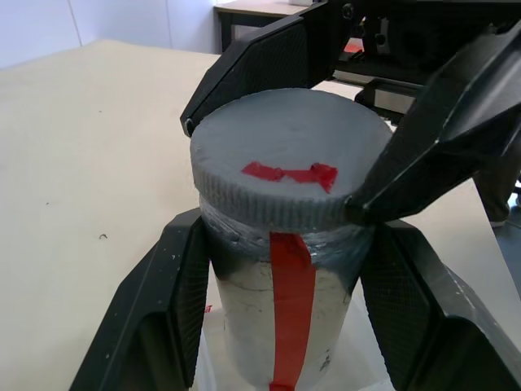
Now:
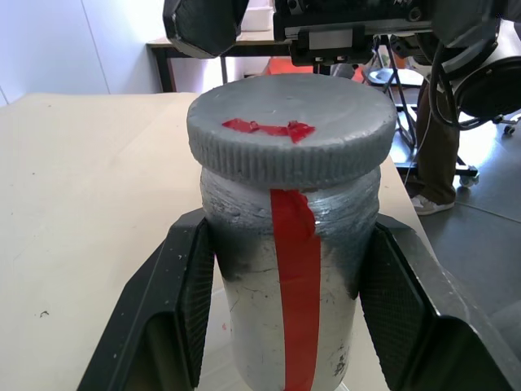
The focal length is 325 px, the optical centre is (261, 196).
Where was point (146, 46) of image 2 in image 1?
[214, 8]
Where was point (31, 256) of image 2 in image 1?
[91, 184]
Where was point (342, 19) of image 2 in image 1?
moved
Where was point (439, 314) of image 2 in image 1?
on the gripper
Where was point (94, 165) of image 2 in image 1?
[156, 112]
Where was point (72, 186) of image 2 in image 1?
[133, 128]
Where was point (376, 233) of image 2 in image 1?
on the gripper
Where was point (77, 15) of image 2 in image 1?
out of view
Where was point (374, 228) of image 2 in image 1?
on the gripper
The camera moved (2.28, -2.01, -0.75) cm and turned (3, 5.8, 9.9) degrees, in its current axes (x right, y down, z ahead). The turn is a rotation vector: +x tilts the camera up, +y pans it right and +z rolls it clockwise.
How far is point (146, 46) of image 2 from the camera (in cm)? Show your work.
Same point in image 1: (214, 8)
Lens distortion: small
Corrected for the turn = (214, 8) rotated by (-3, -5.8, -9.9) degrees = (151, 39)
Disparity in y = 39 - 46 = -7 px, too small to triangulate
Depth ≈ 107.5 cm
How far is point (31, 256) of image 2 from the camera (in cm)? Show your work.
Same point in image 1: (91, 184)
Lens distortion: small
Corrected for the turn = (91, 184) rotated by (-3, -5.8, -9.9) degrees = (48, 235)
Disparity in y = 235 - 256 = -21 px
Pixels from centre = 235 - 196 = 39 px
Depth = (focal length · move down - pixels from centre · move ahead) / disparity = (325 · (-2.01) - 39 · (-0.75)) / (-21) = (-653.25 - (-29.25)) / (-21) = -624 / (-21) = 29.7 cm
